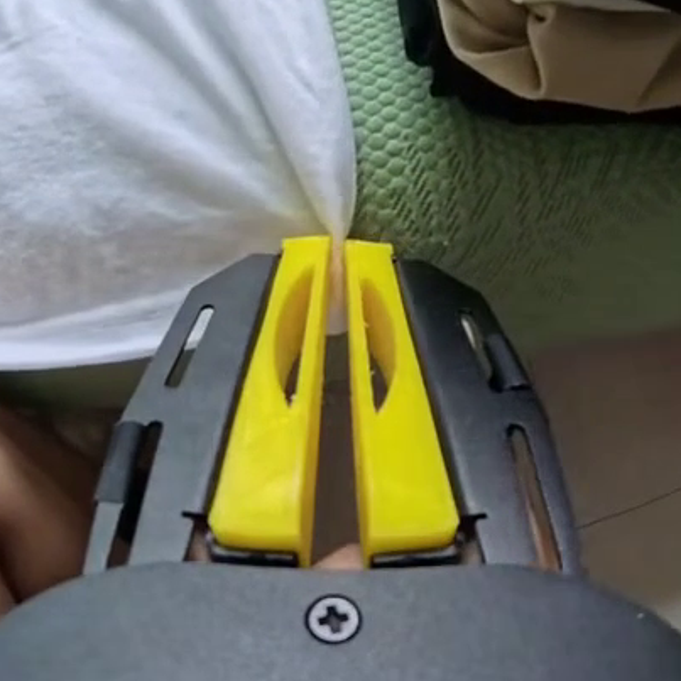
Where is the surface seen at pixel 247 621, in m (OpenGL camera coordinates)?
(-0.011, -0.033, -0.050)

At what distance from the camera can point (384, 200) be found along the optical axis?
180 millimetres

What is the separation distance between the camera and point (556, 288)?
203 millimetres

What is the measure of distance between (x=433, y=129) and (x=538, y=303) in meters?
0.093

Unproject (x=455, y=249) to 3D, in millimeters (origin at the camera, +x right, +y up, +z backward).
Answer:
(47, 37, -188)

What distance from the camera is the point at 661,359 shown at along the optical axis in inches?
26.98

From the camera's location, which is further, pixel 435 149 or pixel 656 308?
pixel 656 308

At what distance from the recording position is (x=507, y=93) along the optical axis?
0.152 metres

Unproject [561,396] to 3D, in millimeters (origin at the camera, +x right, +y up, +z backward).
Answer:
(333, -92, -673)

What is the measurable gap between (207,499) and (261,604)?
0.021 metres

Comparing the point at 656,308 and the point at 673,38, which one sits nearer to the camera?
the point at 673,38

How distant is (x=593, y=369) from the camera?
0.682 m

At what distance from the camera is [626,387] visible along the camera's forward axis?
2.217 ft

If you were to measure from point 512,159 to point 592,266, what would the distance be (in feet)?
0.214

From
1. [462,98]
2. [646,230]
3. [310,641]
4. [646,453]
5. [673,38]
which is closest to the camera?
[310,641]

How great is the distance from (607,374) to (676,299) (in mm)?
518

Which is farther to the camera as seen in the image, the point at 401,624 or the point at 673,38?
the point at 673,38

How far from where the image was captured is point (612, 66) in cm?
12.0

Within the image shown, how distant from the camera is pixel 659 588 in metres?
0.618

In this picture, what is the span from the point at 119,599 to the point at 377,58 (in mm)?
203

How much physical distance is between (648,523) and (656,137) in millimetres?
689

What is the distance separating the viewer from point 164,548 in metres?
0.062

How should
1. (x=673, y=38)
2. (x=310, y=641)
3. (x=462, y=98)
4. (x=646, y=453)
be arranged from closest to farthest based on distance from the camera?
(x=310, y=641)
(x=673, y=38)
(x=462, y=98)
(x=646, y=453)
